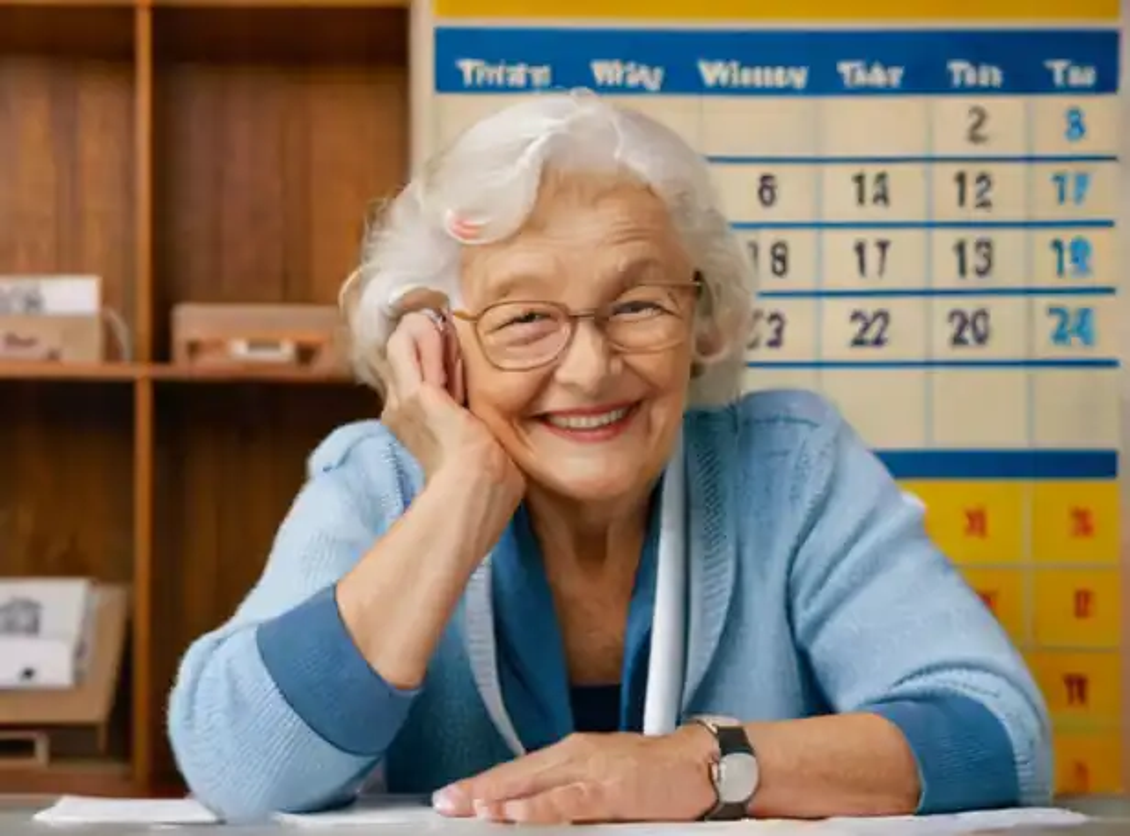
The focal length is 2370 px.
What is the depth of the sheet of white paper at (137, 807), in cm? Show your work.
Endpoints: (32, 816), (216, 816)
Physical span ≈ 9.3 cm
Apparent span = 216 - 32 = 184 px
Depth = focal length * physical span / apparent span = 2370 * 9.3 / 184 = 119.8 cm
